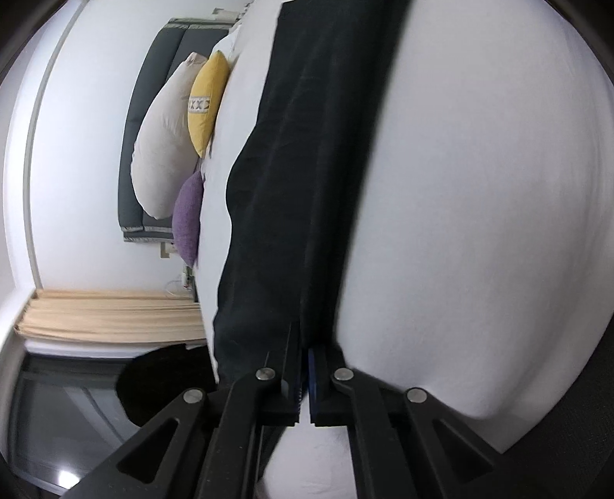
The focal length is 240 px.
Where along the depth axis is the large pale pillow at (163, 151), counting from the camera? 39.5 in.
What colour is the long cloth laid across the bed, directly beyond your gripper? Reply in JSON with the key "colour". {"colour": "black"}
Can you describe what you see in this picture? My dark gripper is in front of a bed with white bedding and a dark cloth across it, with white, yellow and purple pillows near a grey headboard and a beige curtain beside a window, all seen tilted sideways.
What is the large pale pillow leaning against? The padded headboard
The pleated beige curtain at (112, 314) is how far from the spot at (282, 236)? 84.8 in.
Are the camera and the yellow pillow at (207, 103) more than 20 in apart? Yes.
